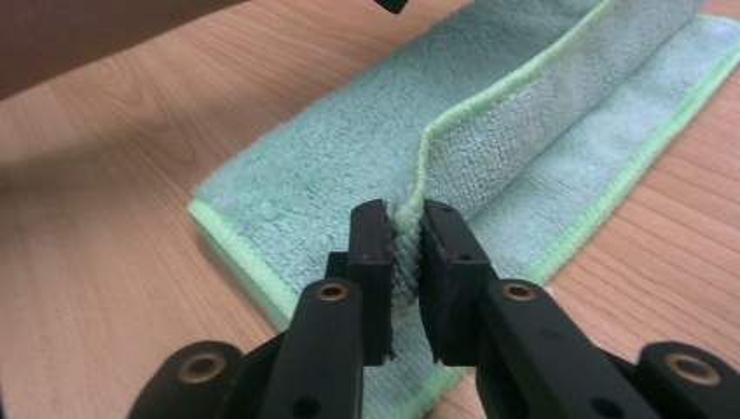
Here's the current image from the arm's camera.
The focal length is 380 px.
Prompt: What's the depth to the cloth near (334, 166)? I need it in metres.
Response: 0.148m

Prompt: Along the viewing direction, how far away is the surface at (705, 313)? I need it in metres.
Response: 0.109m

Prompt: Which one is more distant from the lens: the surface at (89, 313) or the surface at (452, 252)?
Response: The surface at (89, 313)

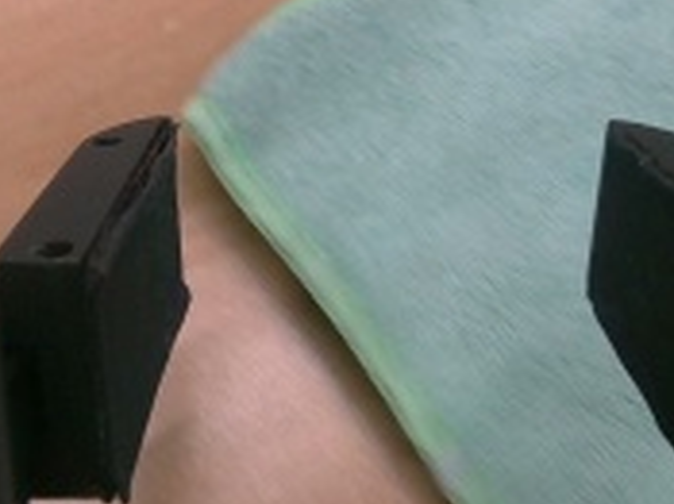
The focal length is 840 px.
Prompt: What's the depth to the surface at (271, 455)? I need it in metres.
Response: 0.127m

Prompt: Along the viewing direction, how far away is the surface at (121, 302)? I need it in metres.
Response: 0.083m

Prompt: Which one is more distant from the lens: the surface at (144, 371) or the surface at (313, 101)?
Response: The surface at (313, 101)

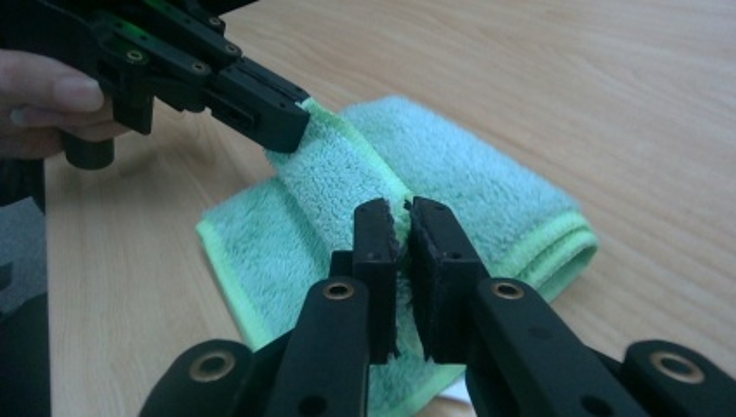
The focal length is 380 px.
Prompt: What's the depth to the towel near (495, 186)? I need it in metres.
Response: 0.123m

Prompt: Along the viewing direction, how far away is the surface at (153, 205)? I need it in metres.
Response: 0.217m

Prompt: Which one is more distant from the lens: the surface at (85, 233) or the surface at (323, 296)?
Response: The surface at (85, 233)

